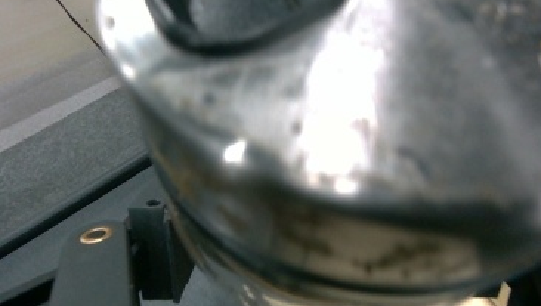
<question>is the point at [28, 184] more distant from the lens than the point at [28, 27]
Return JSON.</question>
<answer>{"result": false}</answer>
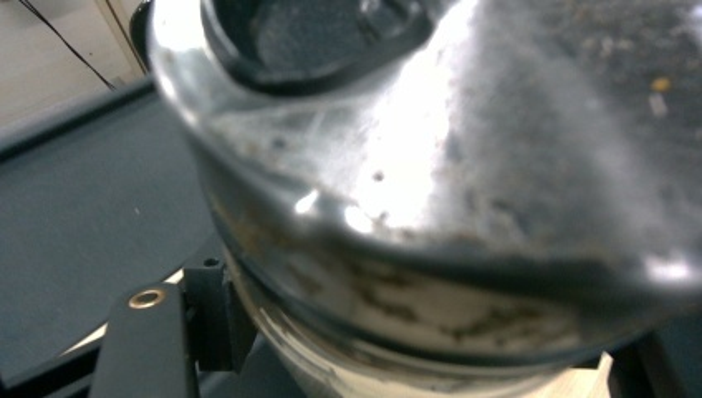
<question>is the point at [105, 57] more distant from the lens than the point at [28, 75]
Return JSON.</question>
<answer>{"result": true}</answer>
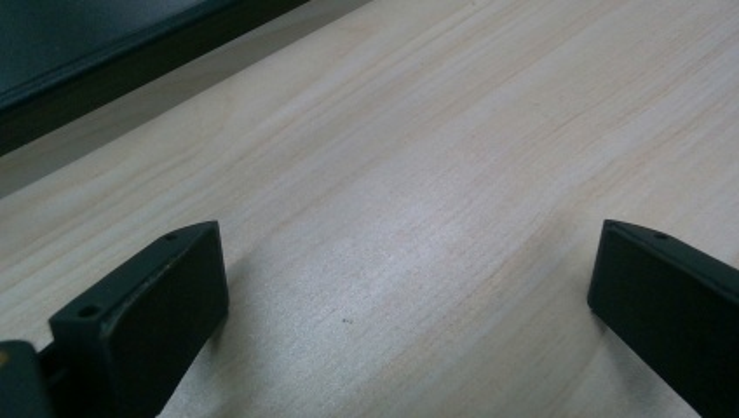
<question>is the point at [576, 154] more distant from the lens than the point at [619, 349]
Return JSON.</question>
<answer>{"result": true}</answer>
